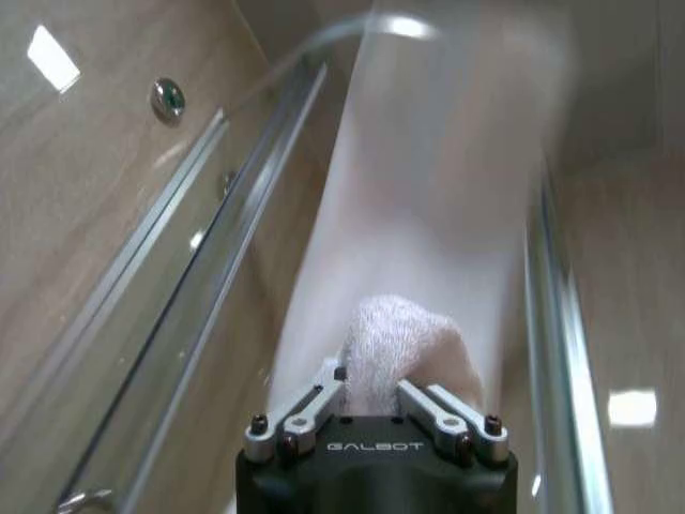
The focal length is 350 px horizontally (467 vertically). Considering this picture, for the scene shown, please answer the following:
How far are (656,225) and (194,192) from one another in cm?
142.3

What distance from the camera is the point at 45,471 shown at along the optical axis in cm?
67.5

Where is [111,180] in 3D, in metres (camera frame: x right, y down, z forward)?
(-0.601, -0.158, 0.892)

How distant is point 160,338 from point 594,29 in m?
1.351

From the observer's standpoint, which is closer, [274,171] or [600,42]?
[274,171]

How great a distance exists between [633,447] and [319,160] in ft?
4.384

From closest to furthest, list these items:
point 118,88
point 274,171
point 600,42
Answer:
point 274,171
point 118,88
point 600,42

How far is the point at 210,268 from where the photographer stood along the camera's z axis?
0.543 metres

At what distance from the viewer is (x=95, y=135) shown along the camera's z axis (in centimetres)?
87.7

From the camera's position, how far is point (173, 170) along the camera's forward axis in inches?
40.32

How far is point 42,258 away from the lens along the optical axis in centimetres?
77.3

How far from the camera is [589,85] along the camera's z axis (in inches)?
46.22

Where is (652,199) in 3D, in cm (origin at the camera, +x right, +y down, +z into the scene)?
(101.4, -15.6, 114.5)

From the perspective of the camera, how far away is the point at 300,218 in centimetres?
148.4

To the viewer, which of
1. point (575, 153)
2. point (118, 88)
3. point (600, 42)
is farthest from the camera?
point (575, 153)

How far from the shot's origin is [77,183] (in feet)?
2.719

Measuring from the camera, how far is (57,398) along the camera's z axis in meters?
0.716

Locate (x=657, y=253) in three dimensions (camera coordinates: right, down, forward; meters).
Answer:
(0.926, -0.021, 1.029)

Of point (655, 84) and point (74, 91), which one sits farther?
point (655, 84)

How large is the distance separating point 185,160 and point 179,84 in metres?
0.209

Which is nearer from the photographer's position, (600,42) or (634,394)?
(634,394)

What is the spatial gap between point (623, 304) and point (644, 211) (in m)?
0.325

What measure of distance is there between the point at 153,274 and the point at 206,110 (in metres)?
0.485
